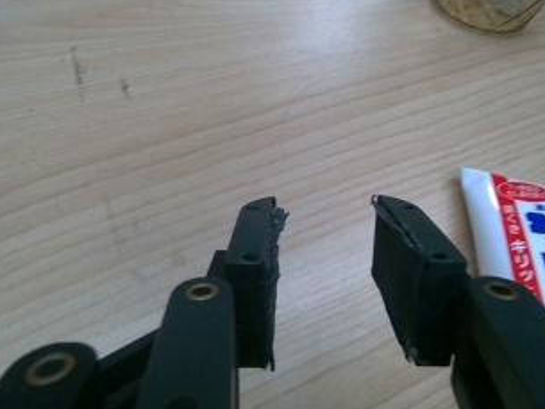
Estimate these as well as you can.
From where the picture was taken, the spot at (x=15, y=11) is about 0.22 meters away.
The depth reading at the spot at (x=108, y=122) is 0.19 meters.
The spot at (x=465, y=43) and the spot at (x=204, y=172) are 0.19 meters apart.
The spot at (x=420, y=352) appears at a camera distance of 0.08 meters.
